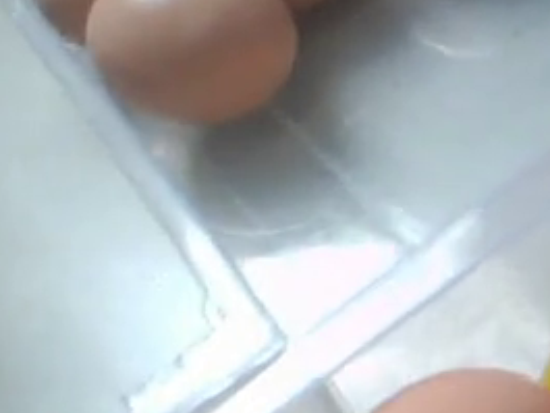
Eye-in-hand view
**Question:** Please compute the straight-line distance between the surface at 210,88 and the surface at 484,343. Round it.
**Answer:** 10 centimetres

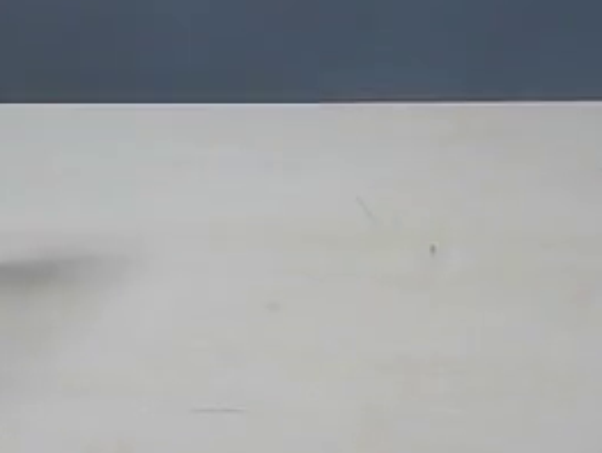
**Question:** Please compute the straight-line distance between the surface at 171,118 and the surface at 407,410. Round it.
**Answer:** 31 centimetres

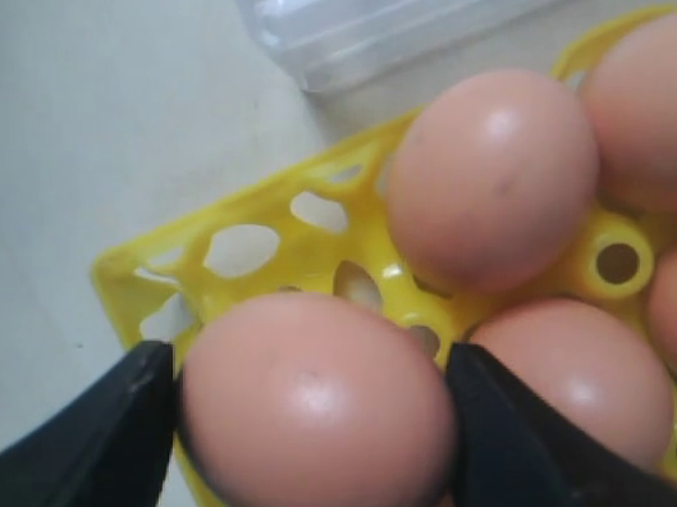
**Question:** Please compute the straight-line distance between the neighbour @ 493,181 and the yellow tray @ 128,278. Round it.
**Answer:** 11 centimetres

